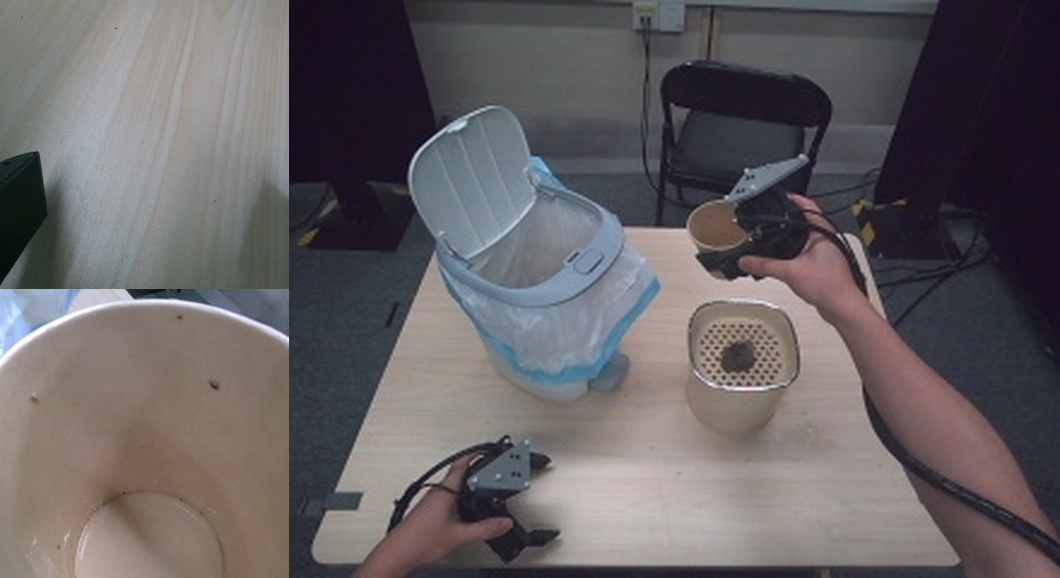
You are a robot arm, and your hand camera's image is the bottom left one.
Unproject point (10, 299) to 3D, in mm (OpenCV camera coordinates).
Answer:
(-62, -62, 156)

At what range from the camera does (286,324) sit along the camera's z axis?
1.813 meters

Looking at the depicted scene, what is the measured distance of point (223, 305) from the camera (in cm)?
176.9

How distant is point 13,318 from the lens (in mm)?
159

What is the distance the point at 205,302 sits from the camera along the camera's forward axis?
1746 millimetres

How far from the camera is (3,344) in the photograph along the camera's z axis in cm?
14.7

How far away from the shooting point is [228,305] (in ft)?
5.838

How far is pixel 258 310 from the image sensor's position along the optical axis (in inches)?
71.70

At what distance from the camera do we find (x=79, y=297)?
20.02 inches

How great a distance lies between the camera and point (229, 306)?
177.6 cm
